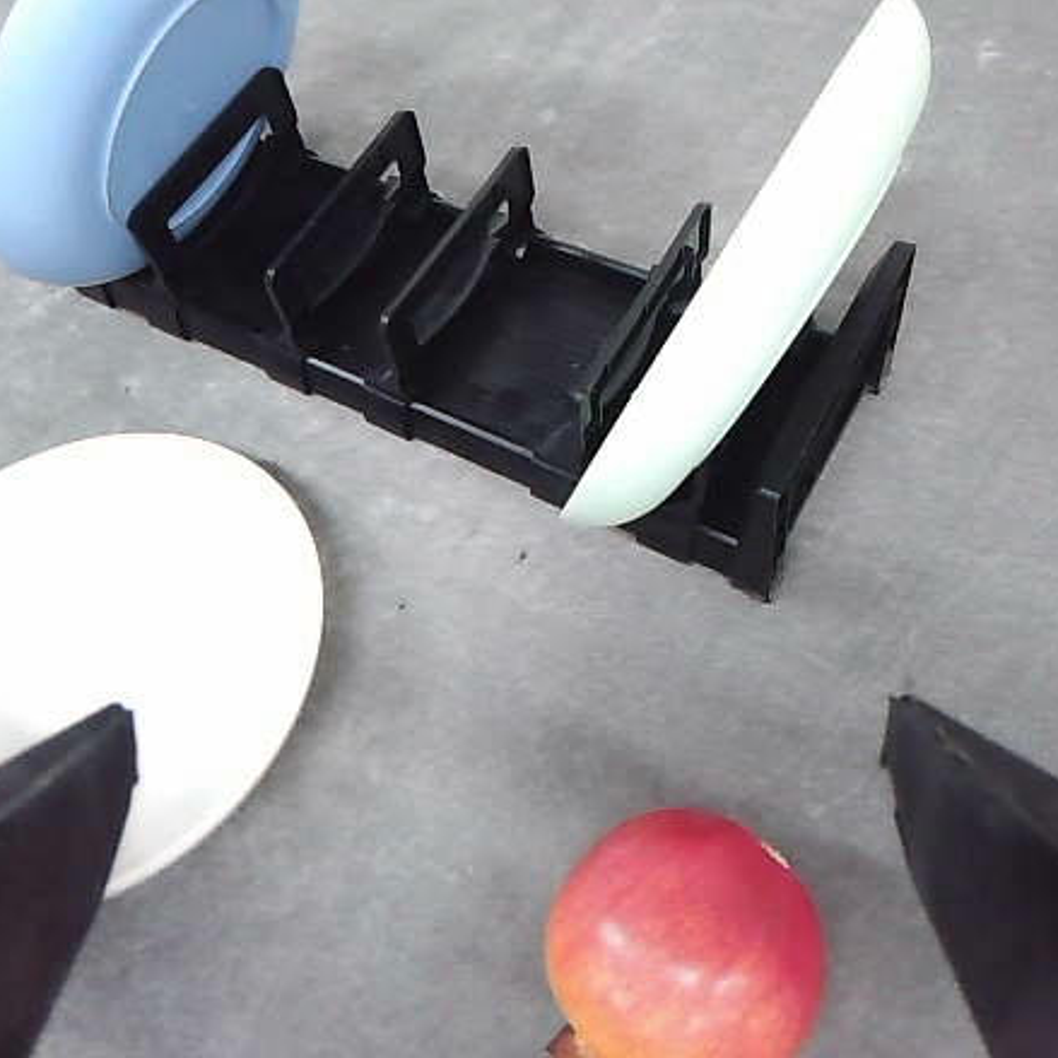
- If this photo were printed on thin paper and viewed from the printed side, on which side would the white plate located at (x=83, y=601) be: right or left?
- Left.
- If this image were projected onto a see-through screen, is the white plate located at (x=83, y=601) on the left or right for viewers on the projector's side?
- Left.
